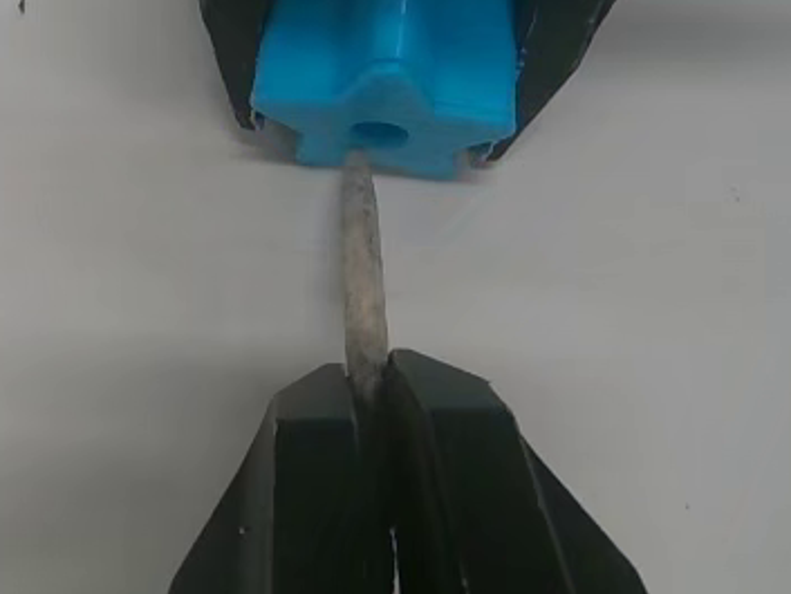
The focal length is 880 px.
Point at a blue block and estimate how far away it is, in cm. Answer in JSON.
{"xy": [388, 41], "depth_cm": 10.1}
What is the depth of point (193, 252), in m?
0.122
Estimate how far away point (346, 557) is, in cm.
6.4
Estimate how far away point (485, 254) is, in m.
0.122
